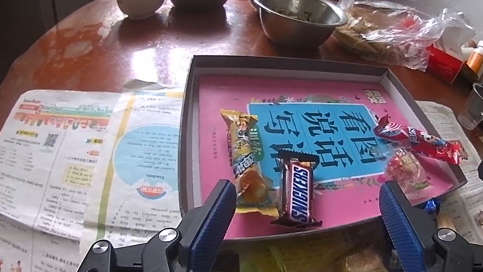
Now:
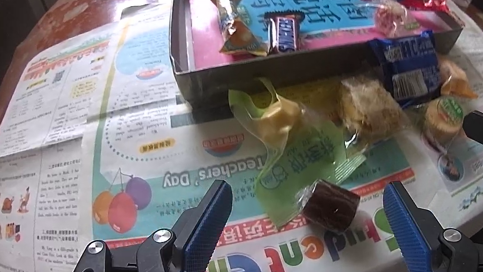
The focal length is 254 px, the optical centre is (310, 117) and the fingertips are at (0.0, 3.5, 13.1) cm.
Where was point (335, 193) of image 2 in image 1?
out of view
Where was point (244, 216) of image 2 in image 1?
out of view
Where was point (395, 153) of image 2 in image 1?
out of view
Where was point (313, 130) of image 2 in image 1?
out of view
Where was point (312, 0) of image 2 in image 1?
[327, 131]
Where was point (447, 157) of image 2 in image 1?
out of view
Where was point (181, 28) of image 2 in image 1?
[189, 142]
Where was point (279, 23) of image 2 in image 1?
[293, 174]
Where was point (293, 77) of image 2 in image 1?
[300, 239]
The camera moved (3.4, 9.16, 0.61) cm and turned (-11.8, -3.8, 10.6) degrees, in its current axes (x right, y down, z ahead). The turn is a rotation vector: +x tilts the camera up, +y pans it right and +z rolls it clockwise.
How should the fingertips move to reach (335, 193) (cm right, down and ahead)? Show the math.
Same point in image 1: out of view, so can't triangulate
Depth by eye ~ 13.8 cm
Right of the camera ~ 1.4 cm
Down from the camera ~ 4.3 cm
From the fingertips = (right, down, depth) - fingertips = (1.4, 4.3, 13.8) - (0.0, 3.5, 13.1) = (1.4, 0.8, 0.7) cm
If I closed now, would that point be between the fingertips? yes
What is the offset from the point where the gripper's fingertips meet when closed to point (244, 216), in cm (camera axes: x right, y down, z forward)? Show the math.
Same point in image 1: out of view, so can't triangulate
Depth by eye ~ 14.7 cm
Right of the camera ~ -4.1 cm
Down from the camera ~ 6.2 cm
From the fingertips = (right, down, depth) - fingertips = (-4.1, 6.2, 14.7) - (0.0, 3.5, 13.1) = (-4.1, 2.7, 1.6) cm
If I closed now, would that point be between the fingertips? no
